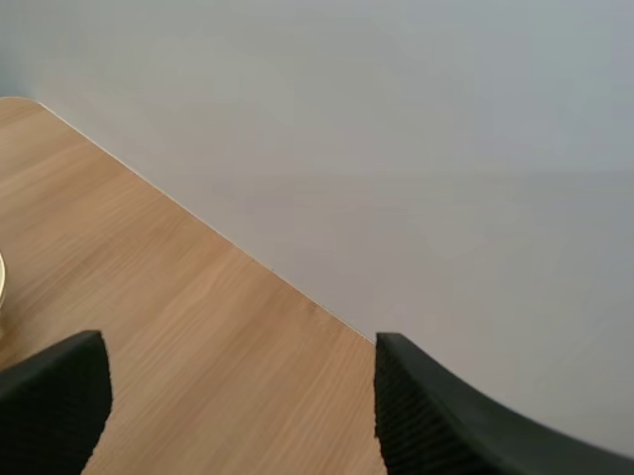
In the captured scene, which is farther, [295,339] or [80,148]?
[80,148]

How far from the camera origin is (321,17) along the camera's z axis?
0.408 meters

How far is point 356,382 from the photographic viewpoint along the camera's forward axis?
58.2cm

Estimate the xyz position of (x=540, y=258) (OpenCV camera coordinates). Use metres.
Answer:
(0.202, 0.019, 0.442)

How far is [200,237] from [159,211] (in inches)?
2.67

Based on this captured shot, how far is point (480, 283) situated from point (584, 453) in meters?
0.444

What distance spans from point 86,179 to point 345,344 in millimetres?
412

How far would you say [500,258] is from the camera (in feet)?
1.516

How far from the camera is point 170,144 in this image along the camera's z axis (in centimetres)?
59.9

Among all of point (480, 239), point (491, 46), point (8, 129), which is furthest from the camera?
point (8, 129)

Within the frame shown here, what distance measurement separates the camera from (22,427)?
0.265ft

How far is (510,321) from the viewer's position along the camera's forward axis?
499 millimetres

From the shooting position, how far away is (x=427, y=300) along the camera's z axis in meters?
0.538

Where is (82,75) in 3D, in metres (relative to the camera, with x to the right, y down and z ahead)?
(-0.309, -0.214, 0.609)

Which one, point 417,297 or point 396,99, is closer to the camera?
point 396,99

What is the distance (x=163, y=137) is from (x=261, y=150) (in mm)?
153

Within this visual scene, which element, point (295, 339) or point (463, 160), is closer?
point (463, 160)

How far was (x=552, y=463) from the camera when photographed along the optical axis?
0.200 ft

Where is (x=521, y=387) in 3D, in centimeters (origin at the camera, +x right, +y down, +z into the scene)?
(22.5, 16.5, 54.3)

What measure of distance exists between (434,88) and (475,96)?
3.3 centimetres

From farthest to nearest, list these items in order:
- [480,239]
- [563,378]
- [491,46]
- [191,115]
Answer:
1. [191,115]
2. [563,378]
3. [480,239]
4. [491,46]

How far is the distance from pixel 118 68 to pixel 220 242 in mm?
253

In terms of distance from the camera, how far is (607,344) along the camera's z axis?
45.9 centimetres
